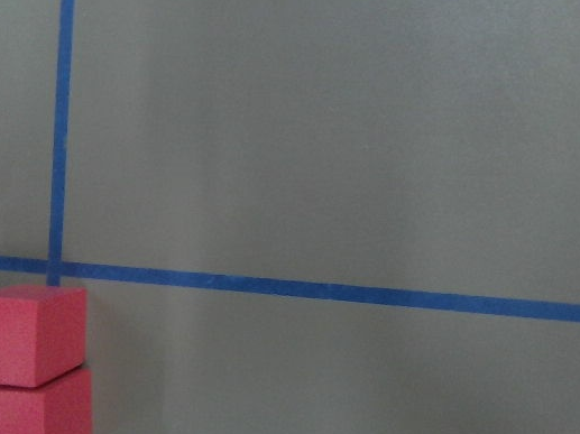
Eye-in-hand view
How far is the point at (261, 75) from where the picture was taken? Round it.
It's about 32 centimeters away.
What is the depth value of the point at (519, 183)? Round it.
It's roughly 29 centimeters from the lens.
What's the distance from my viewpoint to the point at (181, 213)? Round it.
Depth: 33 centimeters.
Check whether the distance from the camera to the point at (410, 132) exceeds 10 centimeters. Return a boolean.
True
